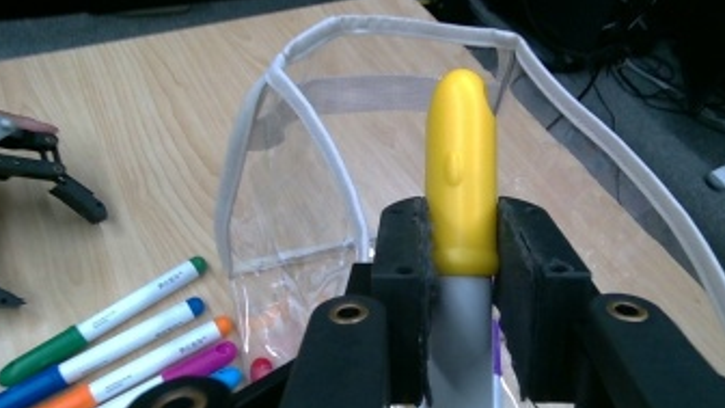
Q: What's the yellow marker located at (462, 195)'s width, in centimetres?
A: 1.6 centimetres
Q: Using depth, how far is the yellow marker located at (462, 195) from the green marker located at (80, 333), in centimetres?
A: 32.4 centimetres
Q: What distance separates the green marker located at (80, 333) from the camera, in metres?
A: 0.308 metres
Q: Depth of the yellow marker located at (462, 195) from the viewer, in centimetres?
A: 10.4 centimetres
